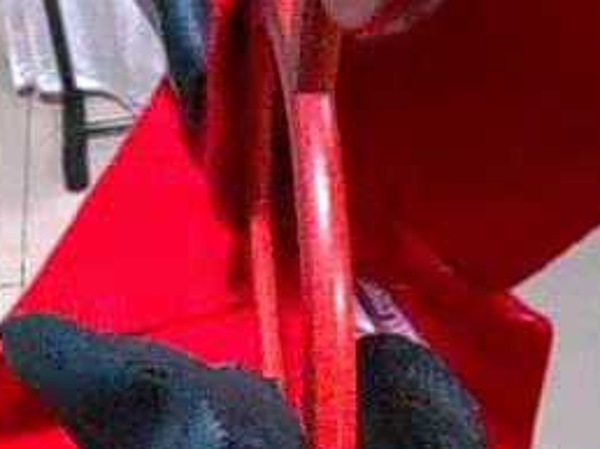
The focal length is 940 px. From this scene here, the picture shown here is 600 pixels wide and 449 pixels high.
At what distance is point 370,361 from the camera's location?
8.2 cm

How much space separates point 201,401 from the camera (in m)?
0.073

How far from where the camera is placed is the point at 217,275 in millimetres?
158

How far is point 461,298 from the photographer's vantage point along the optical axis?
0.522ft

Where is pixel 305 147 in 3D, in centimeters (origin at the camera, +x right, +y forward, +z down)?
(0.0, 8.5, -0.7)

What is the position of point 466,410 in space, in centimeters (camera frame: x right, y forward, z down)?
(1.4, 7.8, 1.5)

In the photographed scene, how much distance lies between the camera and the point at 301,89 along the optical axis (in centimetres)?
8.7

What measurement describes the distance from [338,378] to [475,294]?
3.44 inches

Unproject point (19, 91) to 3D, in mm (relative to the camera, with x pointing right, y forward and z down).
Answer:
(-442, 1464, -208)

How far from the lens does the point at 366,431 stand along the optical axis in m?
0.075

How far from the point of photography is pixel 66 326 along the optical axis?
0.370 ft

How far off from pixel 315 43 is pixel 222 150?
6.0 centimetres

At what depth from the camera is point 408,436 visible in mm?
73

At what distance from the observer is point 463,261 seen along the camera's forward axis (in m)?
0.154
